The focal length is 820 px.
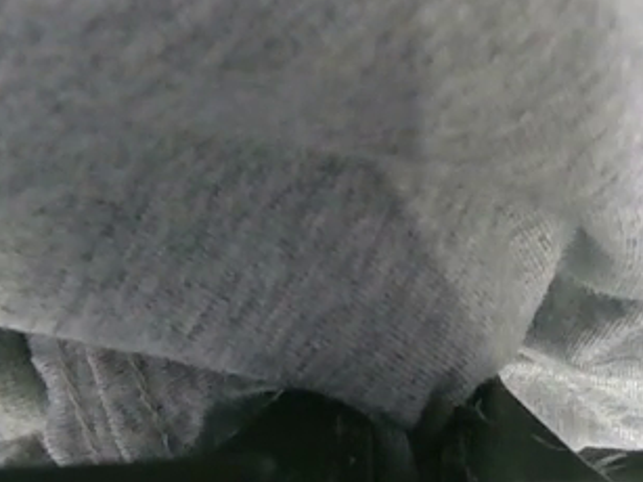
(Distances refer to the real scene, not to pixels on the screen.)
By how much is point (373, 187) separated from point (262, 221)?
0.015m

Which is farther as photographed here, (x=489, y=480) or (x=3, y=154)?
(x=3, y=154)

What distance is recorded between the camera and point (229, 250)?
0.360 ft

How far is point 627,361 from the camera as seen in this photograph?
0.479 feet

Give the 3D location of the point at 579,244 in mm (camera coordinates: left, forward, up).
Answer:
(-41, 126, -1)

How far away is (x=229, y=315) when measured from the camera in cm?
11.2

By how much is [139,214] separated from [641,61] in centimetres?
7.4

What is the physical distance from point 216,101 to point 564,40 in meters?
0.046

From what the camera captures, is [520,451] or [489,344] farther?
[489,344]

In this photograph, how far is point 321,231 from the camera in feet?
0.356

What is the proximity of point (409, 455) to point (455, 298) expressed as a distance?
0.023m

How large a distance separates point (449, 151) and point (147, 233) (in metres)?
0.041

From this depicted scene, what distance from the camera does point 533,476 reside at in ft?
0.248

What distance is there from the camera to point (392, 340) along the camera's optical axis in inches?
4.39

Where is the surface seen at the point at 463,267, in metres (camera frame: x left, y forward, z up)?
(-0.020, 0.113, -0.004)

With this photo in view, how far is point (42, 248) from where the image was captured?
11.2cm

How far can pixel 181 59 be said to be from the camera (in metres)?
0.101

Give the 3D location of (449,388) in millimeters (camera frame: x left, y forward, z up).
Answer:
(-18, 112, -20)

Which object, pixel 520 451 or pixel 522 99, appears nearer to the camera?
pixel 520 451

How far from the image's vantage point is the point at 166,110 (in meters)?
0.105

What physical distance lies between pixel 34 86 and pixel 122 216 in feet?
0.063
